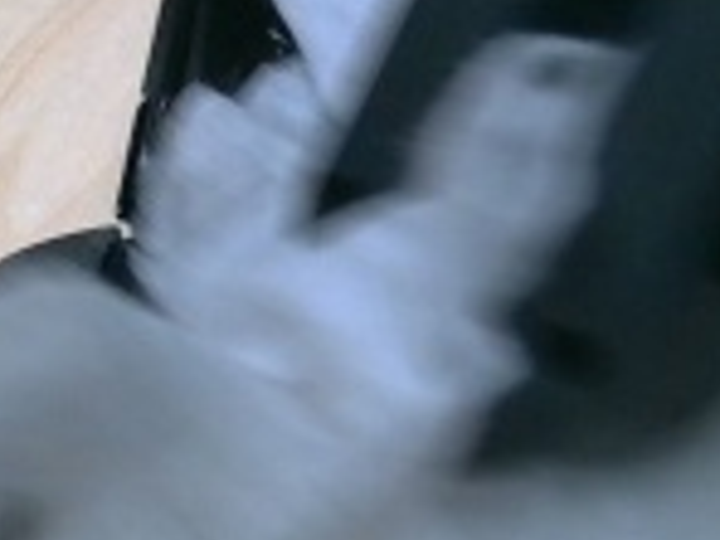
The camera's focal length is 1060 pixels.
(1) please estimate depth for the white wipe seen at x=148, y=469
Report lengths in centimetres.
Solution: 5.8 cm
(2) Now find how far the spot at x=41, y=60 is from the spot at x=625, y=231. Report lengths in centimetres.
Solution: 13.7 cm
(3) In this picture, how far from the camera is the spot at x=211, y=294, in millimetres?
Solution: 63 mm
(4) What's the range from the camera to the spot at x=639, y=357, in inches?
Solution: 2.0 in
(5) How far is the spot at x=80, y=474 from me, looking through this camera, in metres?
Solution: 0.059 m
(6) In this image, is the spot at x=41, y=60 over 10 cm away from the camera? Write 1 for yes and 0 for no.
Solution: 1
